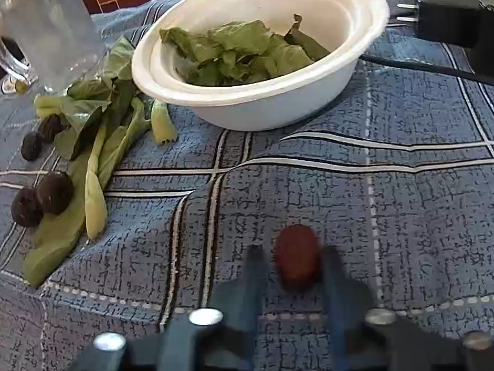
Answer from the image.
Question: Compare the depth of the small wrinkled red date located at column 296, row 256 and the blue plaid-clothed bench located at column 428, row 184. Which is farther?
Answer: The farther one is the blue plaid-clothed bench.

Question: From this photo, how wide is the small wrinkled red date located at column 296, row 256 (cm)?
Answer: Just about 1.8 cm.

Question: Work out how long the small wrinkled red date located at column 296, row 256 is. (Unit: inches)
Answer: Roughly 1.0 in.

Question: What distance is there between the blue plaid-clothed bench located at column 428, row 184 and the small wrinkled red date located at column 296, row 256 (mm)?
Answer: Looks like 71 mm.

